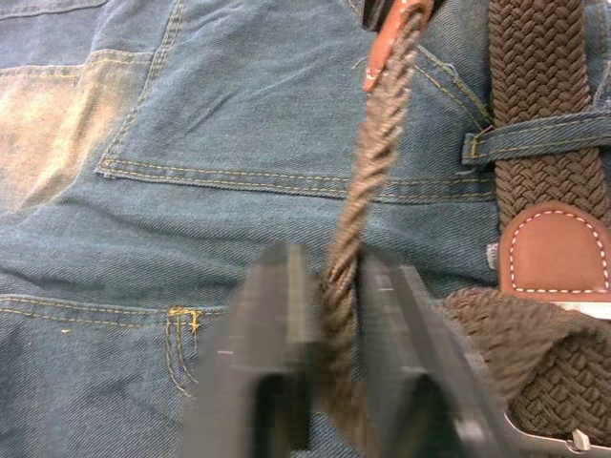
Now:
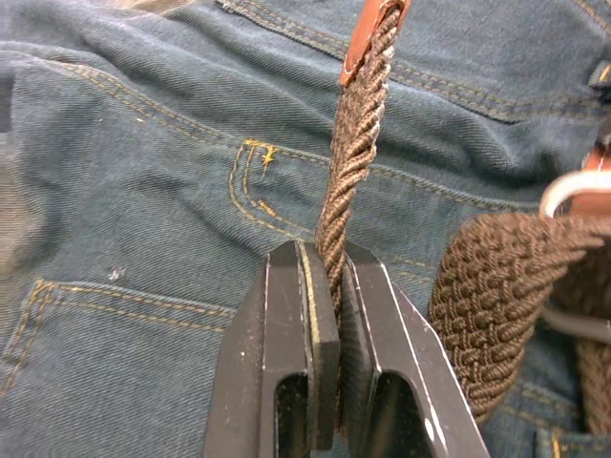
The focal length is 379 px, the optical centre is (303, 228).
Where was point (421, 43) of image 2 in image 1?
[295, 143]
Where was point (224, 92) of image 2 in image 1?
[134, 263]
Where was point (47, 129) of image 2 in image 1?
out of view
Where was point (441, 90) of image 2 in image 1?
[328, 188]
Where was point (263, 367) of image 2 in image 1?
on the gripper
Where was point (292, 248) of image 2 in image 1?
on the gripper
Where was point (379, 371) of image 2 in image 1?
on the gripper
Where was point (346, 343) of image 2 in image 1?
on the gripper
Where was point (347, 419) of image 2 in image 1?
on the gripper
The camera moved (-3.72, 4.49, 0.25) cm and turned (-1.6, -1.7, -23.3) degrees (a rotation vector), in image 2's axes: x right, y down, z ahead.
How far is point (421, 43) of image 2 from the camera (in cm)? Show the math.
Same point in image 1: (295, 143)
Lens distortion: small
Without the rotation = (295, 143) rotated by (1.6, 1.7, 23.3) degrees = (343, 138)
Shift in y = 138 − 43 = 95 px
Pixels from centre = 138 − 228 = -90 px
Depth = (focal length × move down − pixels from centre × move ahead) / shift = (379 × 4.49 − (-90) × 0.25) / 95 = (1701.71 − (-22.5)) / 95 = 1724.21 / 95 = 18.1 cm
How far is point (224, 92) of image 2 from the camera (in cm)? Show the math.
Same point in image 1: (134, 263)
Lens distortion: small
Without the rotation = (134, 263) rotated by (1.6, 1.7, 23.3) degrees = (149, 186)
Shift in y = 186 − 92 = 94 px
Pixels from centre = 186 − 228 = -42 px
Depth = (focal length × move down − pixels from centre × move ahead) / shift = (379 × 4.49 − (-42) × 0.25) / 94 = (1701.71 − (-10.5)) / 94 = 1712.21 / 94 = 18.2 cm
